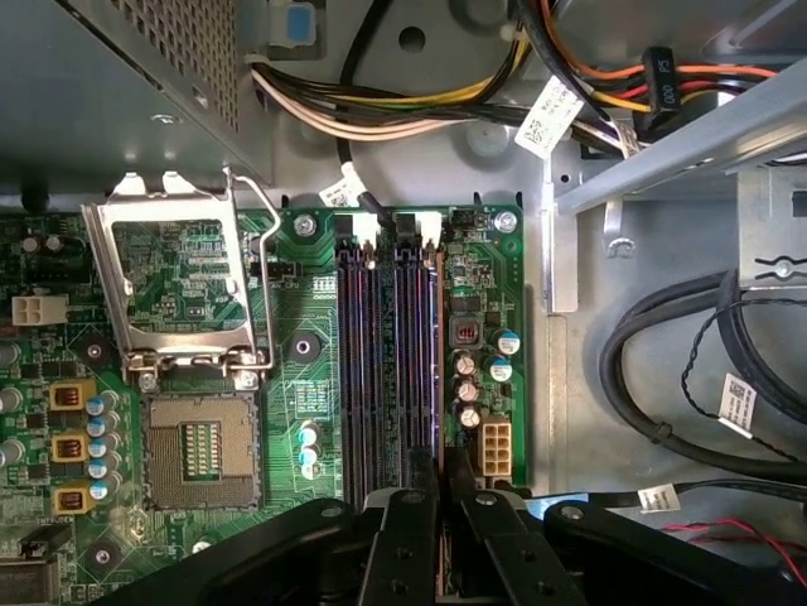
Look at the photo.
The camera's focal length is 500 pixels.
Estimate the camera's range to the open processor socket. Report lengths in inches. Round it. Format: JSON
=> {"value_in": 7}
i need the depth for the ram
Report lengths in inches. Round it. Format: JSON
=> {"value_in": 7}
Determine whether the open processor socket is narrower than 1in. Format: JSON
=> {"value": false}
